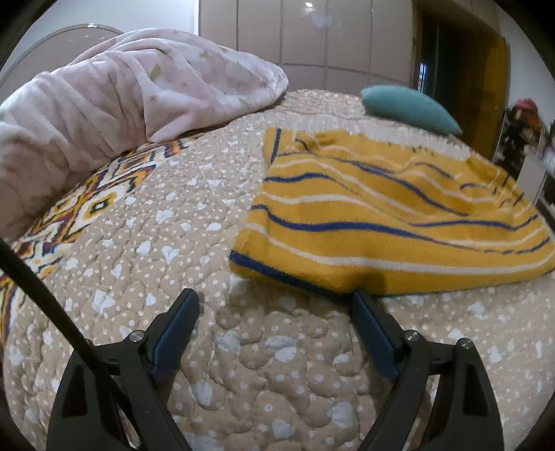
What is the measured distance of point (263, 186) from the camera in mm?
157

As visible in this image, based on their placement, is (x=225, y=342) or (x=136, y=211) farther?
(x=136, y=211)

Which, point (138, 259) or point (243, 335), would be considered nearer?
point (243, 335)

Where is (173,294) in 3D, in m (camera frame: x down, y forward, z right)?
(0.035, 0.108, -0.057)

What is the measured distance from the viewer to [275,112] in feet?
1.69

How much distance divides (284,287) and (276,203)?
60 mm

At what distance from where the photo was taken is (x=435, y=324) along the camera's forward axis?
3.58 inches

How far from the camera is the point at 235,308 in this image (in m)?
0.10

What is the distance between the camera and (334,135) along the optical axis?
23.5cm

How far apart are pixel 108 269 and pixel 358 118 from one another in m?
0.67

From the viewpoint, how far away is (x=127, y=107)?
281 millimetres

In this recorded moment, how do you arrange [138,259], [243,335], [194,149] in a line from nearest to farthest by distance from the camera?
[243,335], [138,259], [194,149]

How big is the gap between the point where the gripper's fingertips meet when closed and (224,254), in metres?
0.04

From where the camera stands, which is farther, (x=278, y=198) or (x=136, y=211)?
(x=136, y=211)

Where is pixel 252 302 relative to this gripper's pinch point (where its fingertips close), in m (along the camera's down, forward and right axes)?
(0.002, -0.022, -0.012)

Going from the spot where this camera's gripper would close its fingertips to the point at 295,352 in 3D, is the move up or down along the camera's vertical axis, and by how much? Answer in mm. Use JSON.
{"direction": "down", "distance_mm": 20}

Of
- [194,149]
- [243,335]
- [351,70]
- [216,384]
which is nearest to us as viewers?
[216,384]

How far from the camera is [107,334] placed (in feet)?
0.26

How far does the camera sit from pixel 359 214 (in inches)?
4.65

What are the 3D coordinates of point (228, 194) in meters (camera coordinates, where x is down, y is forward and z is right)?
(-0.035, 0.189, -0.042)

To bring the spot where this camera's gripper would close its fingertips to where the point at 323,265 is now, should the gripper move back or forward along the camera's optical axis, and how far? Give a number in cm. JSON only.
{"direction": "back", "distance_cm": 2.3}

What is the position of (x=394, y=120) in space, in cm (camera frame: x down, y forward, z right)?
(-40.2, 59.9, 43.0)

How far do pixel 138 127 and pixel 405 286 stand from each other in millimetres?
487

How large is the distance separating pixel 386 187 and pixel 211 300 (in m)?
0.15

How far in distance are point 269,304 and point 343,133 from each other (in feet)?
0.77

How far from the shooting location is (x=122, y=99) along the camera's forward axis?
26.0 cm

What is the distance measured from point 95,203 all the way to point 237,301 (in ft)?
0.78
